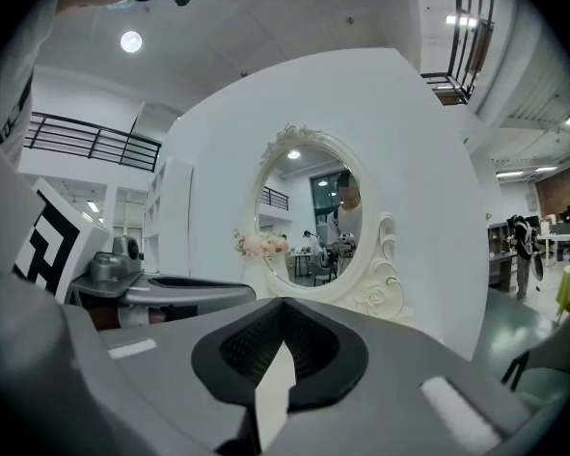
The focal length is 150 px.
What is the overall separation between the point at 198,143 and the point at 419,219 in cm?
171.6

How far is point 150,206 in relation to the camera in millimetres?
1161

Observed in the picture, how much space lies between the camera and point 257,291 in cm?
51.3

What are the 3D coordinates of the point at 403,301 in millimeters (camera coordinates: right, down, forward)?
(341, 214, 328)

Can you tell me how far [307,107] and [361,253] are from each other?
654mm

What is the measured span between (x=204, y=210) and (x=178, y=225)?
1.020 ft

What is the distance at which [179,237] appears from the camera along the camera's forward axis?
3.422 feet

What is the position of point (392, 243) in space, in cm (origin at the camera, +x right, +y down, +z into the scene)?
(30.6, 4.6, 36.3)

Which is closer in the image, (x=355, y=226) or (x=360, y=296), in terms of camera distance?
(x=360, y=296)

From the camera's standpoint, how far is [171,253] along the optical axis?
97.1 cm

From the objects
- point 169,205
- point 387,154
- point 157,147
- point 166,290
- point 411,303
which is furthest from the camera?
point 157,147

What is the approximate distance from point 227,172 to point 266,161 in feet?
1.24

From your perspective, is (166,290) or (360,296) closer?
(166,290)

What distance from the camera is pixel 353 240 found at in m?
0.46

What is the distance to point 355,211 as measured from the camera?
46.4 centimetres

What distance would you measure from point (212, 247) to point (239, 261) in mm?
284

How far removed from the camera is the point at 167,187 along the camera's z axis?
0.99 m

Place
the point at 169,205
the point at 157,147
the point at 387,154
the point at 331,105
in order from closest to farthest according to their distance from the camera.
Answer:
the point at 387,154
the point at 331,105
the point at 169,205
the point at 157,147

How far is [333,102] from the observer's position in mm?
479

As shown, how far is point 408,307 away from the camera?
32.0 centimetres

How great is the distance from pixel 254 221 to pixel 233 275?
33.5 cm

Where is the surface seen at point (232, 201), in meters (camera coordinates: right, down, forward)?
(-0.301, -0.149, 0.805)

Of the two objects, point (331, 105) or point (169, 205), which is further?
point (169, 205)
